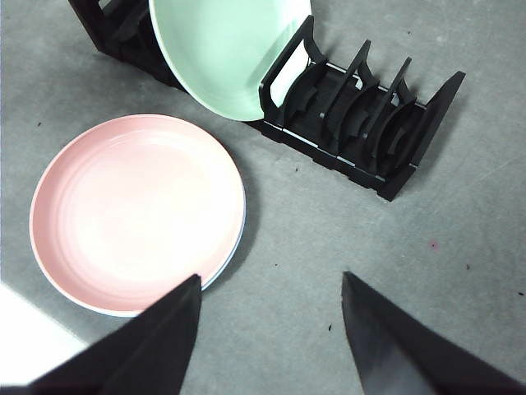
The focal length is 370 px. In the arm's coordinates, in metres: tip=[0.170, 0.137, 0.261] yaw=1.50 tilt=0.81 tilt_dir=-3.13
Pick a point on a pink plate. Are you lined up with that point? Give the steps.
Pink plate: pixel (136, 210)
Going straight down, the gripper lands at: (288, 340)
Error right in the picture ~ -0.156 m
Error up in the picture ~ 0.122 m
Picture right, in the arm's axes = (cos(yaw), sin(yaw)) = (cos(1.50), sin(1.50)) = (0.071, 0.997)
Picture up, in the arm's axes = (-sin(yaw), cos(yaw)) = (-0.997, 0.071)
Move = error right * picture right + error up * picture up = -0.156 * (0.071, 0.997) + 0.122 * (-0.997, 0.071) = (-0.133, -0.147) m
Target = tip + move = (0.170, 0.137) + (-0.133, -0.147) = (0.037, -0.010) m
Length of the move = sqrt((-0.133)**2 + (-0.147)**2) = 0.198 m
Lined up (within 0.02 m)? 0.198 >= 0.02, so no
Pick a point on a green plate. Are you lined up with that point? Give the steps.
Green plate: pixel (226, 49)
Going straight down, the gripper lands at: (288, 340)
Error right in the picture ~ -0.060 m
Error up in the picture ~ 0.275 m
Picture right, in the arm's axes = (cos(yaw), sin(yaw)) = (cos(1.50), sin(1.50)) = (0.071, 0.997)
Picture up, in the arm's axes = (-sin(yaw), cos(yaw)) = (-0.997, 0.071)
Move = error right * picture right + error up * picture up = -0.060 * (0.071, 0.997) + 0.275 * (-0.997, 0.071) = (-0.278, -0.040) m
Target = tip + move = (0.170, 0.137) + (-0.278, -0.040) = (-0.108, 0.097) m
Length of the move = sqrt((-0.278)**2 + (-0.040)**2) = 0.281 m
Lined up (within 0.02 m)? 0.281 >= 0.02, so no
